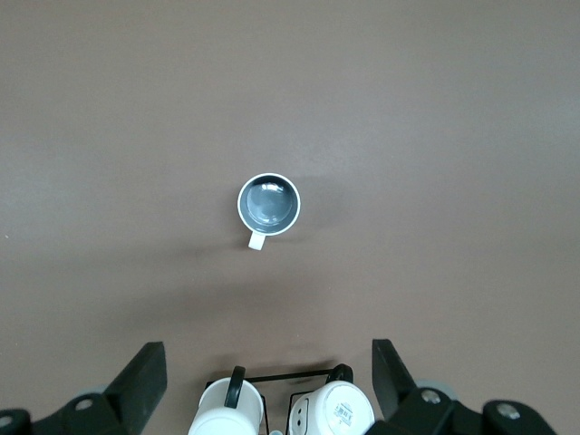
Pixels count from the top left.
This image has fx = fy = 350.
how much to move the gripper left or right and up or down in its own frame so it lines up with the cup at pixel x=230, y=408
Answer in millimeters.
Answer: 64 millimeters to the left, 208 millimeters down.
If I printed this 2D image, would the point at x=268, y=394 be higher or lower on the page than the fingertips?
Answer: Lower.
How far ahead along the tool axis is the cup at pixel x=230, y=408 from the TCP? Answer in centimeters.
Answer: 25 centimeters.
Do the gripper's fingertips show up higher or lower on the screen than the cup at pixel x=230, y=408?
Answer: Higher.
